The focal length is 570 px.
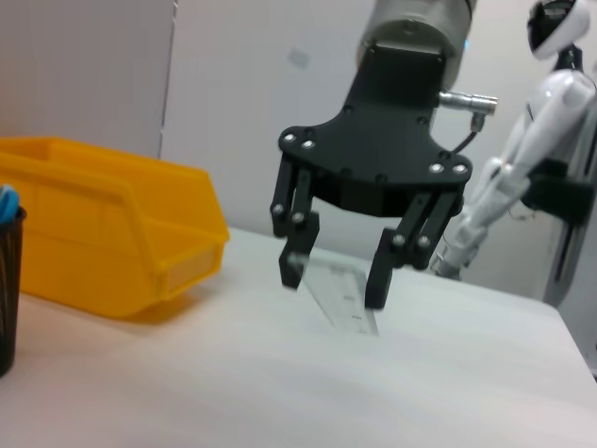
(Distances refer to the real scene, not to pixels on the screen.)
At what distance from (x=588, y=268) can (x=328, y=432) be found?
5.630ft

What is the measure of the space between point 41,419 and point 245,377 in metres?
0.142

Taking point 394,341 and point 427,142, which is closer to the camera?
point 427,142

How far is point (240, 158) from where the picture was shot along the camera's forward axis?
88.2 centimetres

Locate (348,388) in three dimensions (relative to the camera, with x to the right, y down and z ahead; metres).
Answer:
(0.038, 0.125, 0.437)

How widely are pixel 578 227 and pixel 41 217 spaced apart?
1.750 meters

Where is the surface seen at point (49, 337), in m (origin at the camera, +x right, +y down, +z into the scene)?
(-0.188, 0.086, 0.436)

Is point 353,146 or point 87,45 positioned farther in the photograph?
point 87,45

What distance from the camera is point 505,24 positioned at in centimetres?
226.0

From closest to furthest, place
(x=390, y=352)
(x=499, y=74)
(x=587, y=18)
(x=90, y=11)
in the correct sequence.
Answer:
(x=390, y=352) → (x=90, y=11) → (x=587, y=18) → (x=499, y=74)

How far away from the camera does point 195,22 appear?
33.92 inches

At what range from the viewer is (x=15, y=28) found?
567mm

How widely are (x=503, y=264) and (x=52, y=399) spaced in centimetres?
222.3

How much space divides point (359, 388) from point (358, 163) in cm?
21.1

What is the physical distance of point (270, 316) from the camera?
1.802 ft

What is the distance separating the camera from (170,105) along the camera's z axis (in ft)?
2.935

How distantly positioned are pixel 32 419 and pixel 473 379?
1.119ft

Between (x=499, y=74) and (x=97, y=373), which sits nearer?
(x=97, y=373)

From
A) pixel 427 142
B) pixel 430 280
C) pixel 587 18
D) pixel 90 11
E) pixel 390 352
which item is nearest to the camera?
pixel 427 142

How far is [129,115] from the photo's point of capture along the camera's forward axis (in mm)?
805

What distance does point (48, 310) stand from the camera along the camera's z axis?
480mm

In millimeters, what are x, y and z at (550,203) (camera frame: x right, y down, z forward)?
(782, -64, 1810)

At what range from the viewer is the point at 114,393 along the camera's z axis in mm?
375
